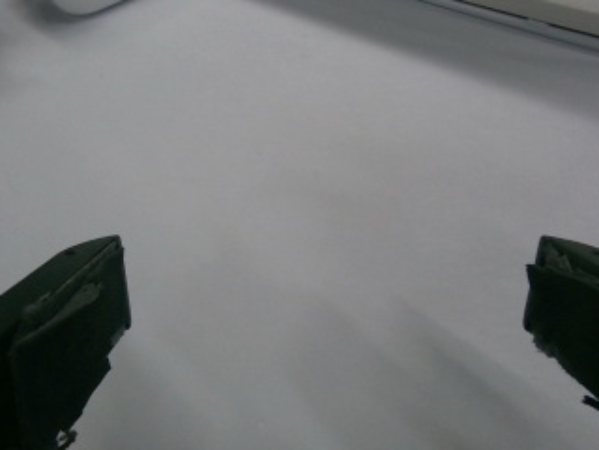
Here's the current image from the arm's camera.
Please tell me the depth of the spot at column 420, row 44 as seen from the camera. Approximately 8.1 inches.
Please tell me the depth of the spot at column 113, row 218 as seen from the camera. Approximately 6.9 inches.
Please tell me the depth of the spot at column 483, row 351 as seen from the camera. Approximately 4.8 inches.
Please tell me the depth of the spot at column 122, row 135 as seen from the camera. Approximately 8.0 inches.
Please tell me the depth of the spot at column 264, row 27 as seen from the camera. Approximately 9.3 inches.
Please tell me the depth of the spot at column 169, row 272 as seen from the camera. Approximately 6.1 inches.
